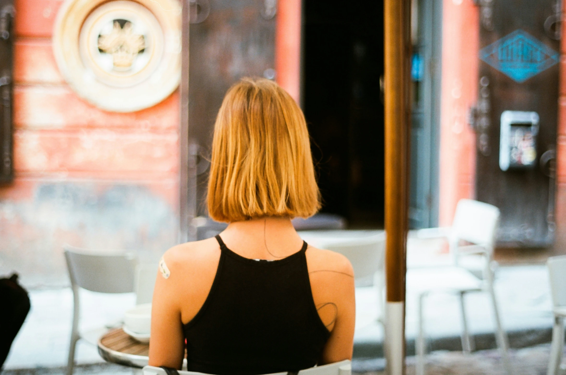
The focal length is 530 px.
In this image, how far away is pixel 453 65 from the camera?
457 cm

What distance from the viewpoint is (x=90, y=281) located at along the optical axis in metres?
2.29

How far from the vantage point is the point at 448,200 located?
15.2 ft

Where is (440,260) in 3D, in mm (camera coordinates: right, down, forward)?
(1371, 635, 4664)

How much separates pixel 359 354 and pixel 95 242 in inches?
89.3

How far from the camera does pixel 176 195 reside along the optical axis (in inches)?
169

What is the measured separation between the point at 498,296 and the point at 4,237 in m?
3.83

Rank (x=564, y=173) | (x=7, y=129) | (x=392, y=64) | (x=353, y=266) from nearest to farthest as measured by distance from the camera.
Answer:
(x=392, y=64)
(x=353, y=266)
(x=7, y=129)
(x=564, y=173)

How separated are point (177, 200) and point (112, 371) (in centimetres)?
163

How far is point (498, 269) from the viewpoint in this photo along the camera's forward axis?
4613 millimetres

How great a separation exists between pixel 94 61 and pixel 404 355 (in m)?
3.71

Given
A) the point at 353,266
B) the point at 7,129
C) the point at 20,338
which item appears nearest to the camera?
the point at 353,266

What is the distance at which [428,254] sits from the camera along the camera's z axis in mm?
4637

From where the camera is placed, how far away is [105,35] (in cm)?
420

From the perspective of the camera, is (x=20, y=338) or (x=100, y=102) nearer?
(x=20, y=338)

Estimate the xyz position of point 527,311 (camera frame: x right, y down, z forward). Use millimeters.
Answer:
(1757, 892, 3840)

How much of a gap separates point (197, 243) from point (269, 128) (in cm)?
31

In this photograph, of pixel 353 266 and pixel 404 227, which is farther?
pixel 353 266

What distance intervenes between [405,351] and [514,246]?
150 inches

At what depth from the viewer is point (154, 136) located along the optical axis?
4.27 meters

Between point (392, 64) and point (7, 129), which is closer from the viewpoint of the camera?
point (392, 64)

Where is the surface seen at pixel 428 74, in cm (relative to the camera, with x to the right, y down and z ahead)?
(128, -99, 470)

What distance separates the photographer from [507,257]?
4.70 m
